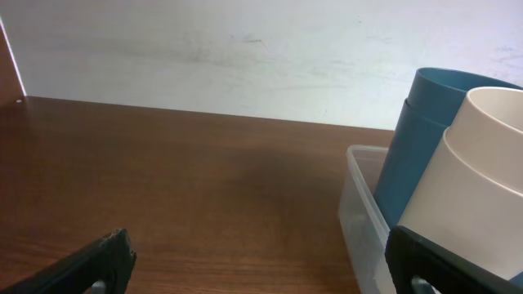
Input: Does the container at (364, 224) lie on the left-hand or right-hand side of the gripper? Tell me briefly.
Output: right
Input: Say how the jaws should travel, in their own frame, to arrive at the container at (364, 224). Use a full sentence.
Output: Move 0.102 metres to the right, 0.114 metres down and 0.133 metres forward.
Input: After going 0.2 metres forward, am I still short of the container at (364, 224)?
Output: Nope
